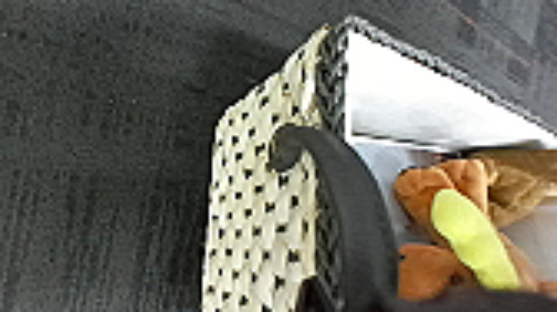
[INFO] closer to camera (the spot at (31, 78) vs the spot at (114, 260)): the spot at (31, 78)
[INFO] farther object (the spot at (555, 14) | the spot at (48, 260)): the spot at (555, 14)
[INFO] measured depth of the spot at (91, 187): 30.6cm
[INFO] camera range to the spot at (117, 194): 32.0cm
